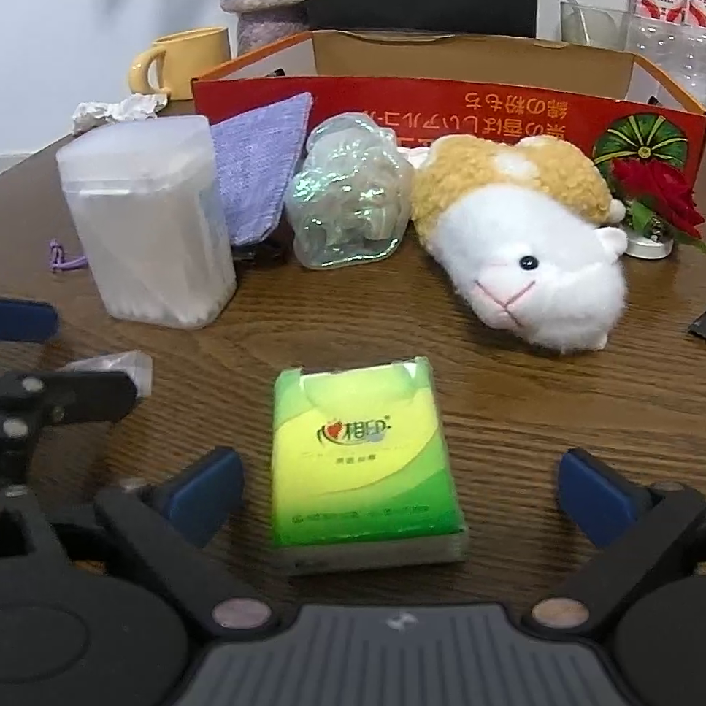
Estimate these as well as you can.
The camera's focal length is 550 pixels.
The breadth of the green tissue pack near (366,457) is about 4.8 centimetres.
